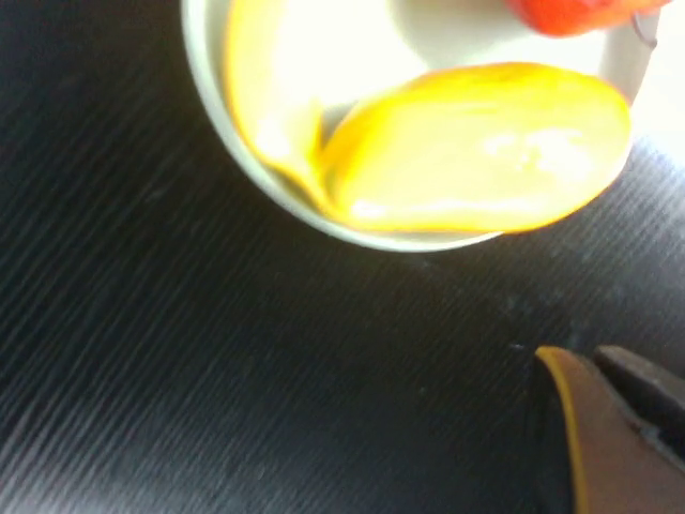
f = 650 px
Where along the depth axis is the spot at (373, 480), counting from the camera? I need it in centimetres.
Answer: I'd say 30 centimetres.
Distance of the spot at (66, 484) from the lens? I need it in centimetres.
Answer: The depth is 28 centimetres.
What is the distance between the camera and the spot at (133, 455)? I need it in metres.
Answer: The depth is 0.28 metres.
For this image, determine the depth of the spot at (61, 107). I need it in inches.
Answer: Approximately 10 inches.
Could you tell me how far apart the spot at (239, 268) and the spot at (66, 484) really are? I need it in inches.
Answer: Just about 5 inches.
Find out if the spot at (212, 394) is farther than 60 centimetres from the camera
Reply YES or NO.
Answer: NO.
